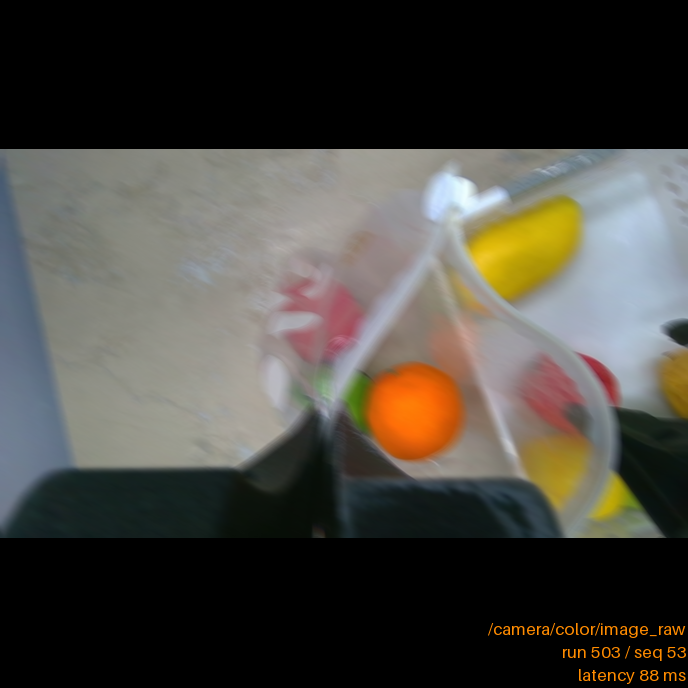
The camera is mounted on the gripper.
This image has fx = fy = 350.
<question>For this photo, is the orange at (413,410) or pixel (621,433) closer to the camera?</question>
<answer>Pixel (621,433)</answer>
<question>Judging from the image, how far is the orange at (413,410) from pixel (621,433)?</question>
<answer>11.7 centimetres</answer>
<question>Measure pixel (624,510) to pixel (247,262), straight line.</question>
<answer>41.6 centimetres</answer>
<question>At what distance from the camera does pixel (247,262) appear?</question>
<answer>36.9 centimetres</answer>
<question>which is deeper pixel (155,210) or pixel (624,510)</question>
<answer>Pixel (155,210)</answer>
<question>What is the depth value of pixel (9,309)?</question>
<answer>41.4 centimetres</answer>
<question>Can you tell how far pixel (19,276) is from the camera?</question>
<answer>42.2 centimetres</answer>
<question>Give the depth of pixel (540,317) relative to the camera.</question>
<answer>32.1 centimetres</answer>
